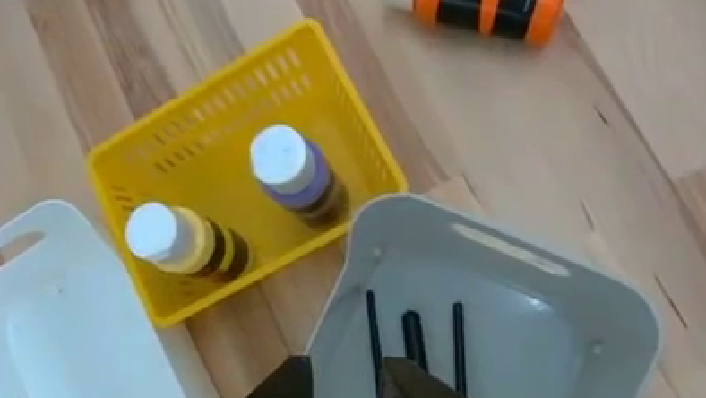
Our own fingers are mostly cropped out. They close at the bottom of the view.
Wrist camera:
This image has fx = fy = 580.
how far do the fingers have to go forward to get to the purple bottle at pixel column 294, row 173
16.1 cm
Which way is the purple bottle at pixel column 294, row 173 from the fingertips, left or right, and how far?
left: 1.0 cm
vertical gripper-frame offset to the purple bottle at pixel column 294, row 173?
up: 1.0 cm
